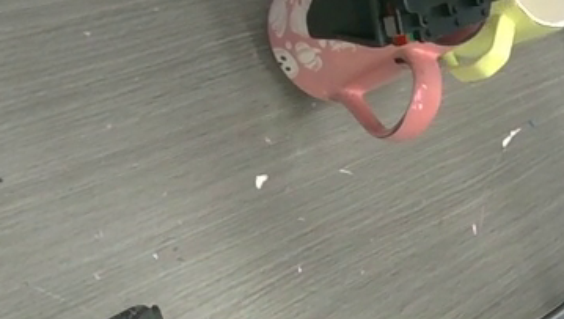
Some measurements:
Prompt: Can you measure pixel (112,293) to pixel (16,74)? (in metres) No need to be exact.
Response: The distance separating pixel (112,293) and pixel (16,74) is roughly 0.13m.

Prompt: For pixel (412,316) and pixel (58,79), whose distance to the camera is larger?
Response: Between pixel (58,79) and pixel (412,316), the one that lies farther from the camera is pixel (412,316).

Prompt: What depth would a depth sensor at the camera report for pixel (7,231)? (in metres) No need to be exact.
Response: The range from the camera to pixel (7,231) is 0.37m.

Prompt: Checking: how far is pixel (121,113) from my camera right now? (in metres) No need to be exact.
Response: From the viewpoint of this photo, pixel (121,113) is 0.41m away.

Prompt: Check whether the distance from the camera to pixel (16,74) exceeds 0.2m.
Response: yes

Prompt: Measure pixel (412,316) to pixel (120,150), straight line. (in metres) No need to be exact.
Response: Between pixel (412,316) and pixel (120,150), the distance is 0.23m.

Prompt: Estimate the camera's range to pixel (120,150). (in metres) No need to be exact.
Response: As far as I can tell, pixel (120,150) is 0.41m from the camera.

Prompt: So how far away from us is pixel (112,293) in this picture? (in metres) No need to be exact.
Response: The camera sees pixel (112,293) at a depth of 0.39m.

